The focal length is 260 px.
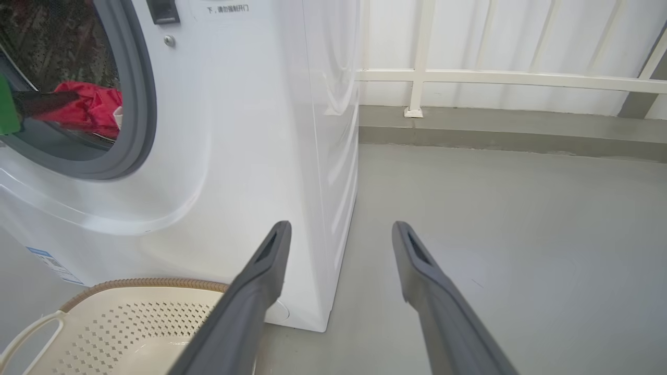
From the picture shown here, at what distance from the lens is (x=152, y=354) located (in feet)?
1.312

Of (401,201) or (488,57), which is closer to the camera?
(401,201)

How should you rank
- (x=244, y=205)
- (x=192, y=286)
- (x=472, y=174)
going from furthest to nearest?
(x=472, y=174), (x=192, y=286), (x=244, y=205)

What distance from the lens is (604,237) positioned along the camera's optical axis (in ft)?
1.758

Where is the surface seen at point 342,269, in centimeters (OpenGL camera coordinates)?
(2.3, -17.0, -51.6)

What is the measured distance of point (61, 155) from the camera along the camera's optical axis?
303 mm

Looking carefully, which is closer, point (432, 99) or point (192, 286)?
point (192, 286)

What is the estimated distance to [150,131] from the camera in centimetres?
24.2

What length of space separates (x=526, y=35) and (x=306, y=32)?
966 mm

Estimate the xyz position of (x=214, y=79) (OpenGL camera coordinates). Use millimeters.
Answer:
(-81, 74, -177)

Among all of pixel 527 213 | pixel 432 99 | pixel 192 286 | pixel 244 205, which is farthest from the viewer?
pixel 432 99

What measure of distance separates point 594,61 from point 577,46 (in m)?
0.079

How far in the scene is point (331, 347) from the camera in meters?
0.401

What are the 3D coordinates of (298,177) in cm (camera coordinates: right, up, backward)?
(-2.7, 0.7, -21.4)

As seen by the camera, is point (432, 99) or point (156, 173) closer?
point (156, 173)

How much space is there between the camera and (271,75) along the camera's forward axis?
167mm

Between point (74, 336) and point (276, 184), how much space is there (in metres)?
0.398

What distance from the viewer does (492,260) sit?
1.688 ft

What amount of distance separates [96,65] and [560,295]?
987mm

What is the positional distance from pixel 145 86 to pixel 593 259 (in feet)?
2.594

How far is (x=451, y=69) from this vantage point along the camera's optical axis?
35.05 inches

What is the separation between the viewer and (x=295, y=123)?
0.187m
